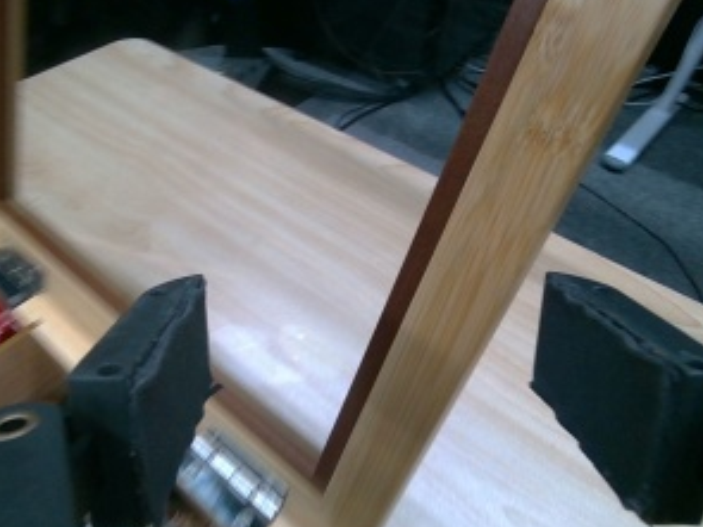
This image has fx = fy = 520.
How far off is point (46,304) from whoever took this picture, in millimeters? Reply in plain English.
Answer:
Estimated at 203 millimetres.
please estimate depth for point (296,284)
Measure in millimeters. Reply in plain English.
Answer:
Roughly 314 millimetres from the viewpoint.
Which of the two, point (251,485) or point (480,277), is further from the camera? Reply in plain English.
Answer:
Point (251,485) is farther.
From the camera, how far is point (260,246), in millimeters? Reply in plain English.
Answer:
Depth: 333 millimetres.
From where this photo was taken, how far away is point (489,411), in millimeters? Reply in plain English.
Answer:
About 267 millimetres.
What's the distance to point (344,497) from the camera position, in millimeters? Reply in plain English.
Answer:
Looks like 145 millimetres.
